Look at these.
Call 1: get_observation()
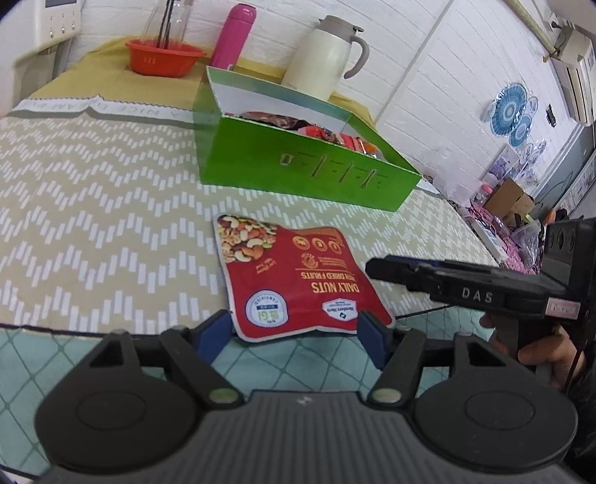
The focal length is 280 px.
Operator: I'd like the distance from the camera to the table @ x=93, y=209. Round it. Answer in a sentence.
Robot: The table @ x=93, y=209 has a depth from the camera of 16 centimetres.
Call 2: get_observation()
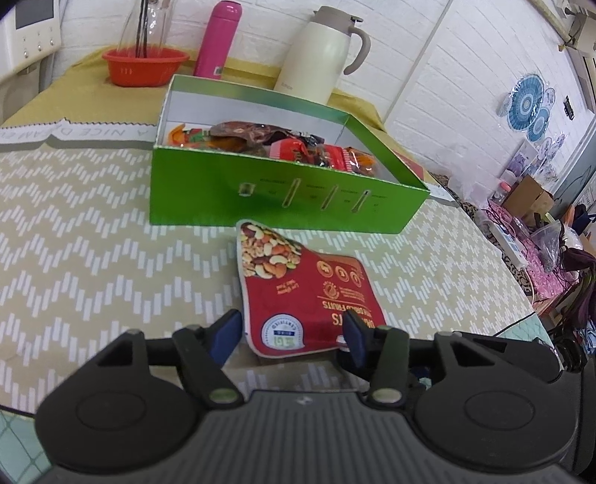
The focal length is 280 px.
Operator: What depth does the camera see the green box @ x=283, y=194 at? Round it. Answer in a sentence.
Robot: Relative to the camera, the green box @ x=283, y=194 sits at a depth of 22 centimetres.
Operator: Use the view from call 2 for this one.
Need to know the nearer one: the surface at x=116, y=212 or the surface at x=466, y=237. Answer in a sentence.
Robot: Of the surface at x=116, y=212 and the surface at x=466, y=237, the shallower in depth is the surface at x=116, y=212.
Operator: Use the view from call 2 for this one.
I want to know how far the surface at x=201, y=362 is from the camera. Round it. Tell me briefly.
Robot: The surface at x=201, y=362 sits 7 centimetres from the camera.
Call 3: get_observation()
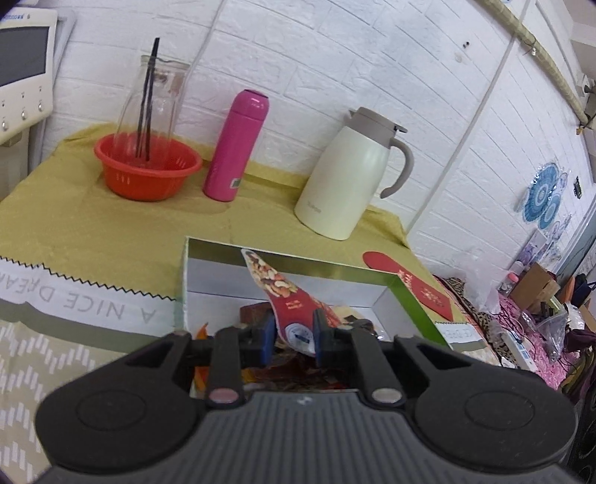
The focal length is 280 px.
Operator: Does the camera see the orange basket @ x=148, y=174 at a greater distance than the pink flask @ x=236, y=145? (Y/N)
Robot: N.
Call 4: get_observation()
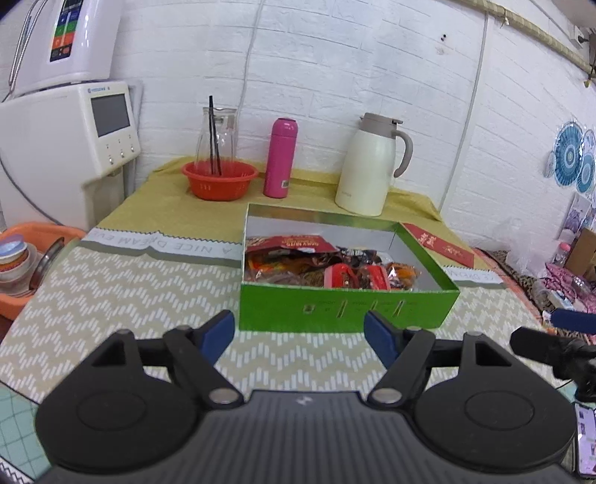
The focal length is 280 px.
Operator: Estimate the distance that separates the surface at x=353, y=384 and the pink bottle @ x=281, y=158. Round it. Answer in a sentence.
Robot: The Euclidean distance from the surface at x=353, y=384 to the pink bottle @ x=281, y=158 measures 54 centimetres.
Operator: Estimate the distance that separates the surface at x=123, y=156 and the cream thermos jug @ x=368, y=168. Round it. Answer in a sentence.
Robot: From the surface at x=123, y=156 to the cream thermos jug @ x=368, y=168 it is 62 centimetres.
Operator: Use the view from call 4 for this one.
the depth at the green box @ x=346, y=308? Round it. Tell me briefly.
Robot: The green box @ x=346, y=308 is at a depth of 30 centimetres.
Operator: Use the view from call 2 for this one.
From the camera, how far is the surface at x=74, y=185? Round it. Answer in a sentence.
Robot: The picture puts the surface at x=74, y=185 at a depth of 18 centimetres.
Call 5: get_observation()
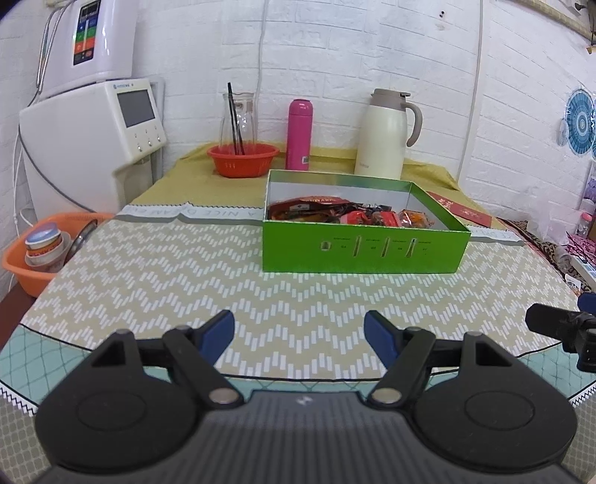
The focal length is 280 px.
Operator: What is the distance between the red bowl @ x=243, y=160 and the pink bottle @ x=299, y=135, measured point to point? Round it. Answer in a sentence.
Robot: The distance separating the red bowl @ x=243, y=160 and the pink bottle @ x=299, y=135 is roughly 17 centimetres.
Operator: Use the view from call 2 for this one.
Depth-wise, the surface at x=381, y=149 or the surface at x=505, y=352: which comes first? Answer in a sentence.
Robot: Of the two, the surface at x=381, y=149 and the surface at x=505, y=352, the one nearest the camera is the surface at x=505, y=352.
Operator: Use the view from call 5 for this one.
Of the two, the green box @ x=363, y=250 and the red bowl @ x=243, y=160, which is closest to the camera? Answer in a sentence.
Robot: For the green box @ x=363, y=250 versus the red bowl @ x=243, y=160, closer to the camera is the green box.
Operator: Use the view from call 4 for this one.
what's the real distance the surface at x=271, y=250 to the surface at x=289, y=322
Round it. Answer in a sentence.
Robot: The surface at x=289, y=322 lies at a distance from the surface at x=271, y=250 of about 12 centimetres.
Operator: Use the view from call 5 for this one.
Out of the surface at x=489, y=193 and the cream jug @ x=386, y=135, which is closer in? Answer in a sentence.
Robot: Weighing the surface at x=489, y=193 against the cream jug @ x=386, y=135 for camera distance, the nearer is the cream jug @ x=386, y=135.
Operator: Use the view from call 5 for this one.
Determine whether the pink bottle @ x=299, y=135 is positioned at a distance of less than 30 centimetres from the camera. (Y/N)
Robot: N.
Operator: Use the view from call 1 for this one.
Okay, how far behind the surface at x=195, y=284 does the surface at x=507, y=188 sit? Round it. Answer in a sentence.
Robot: From the camera, the surface at x=507, y=188 is more distant than the surface at x=195, y=284 by 114 centimetres.
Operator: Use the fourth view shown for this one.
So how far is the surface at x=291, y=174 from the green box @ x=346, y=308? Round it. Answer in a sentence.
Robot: The segment joining the surface at x=291, y=174 and the green box @ x=346, y=308 has a length of 53 centimetres.
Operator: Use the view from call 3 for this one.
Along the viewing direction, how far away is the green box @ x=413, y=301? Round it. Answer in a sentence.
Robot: The camera is separated from the green box @ x=413, y=301 by 34 centimetres.
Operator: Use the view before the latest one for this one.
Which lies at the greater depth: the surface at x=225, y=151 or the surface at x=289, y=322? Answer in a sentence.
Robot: Between the surface at x=225, y=151 and the surface at x=289, y=322, the greater distance from the camera belongs to the surface at x=225, y=151.
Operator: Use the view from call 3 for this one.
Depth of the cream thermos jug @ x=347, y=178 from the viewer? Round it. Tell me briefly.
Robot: The cream thermos jug @ x=347, y=178 sits 50 centimetres from the camera.
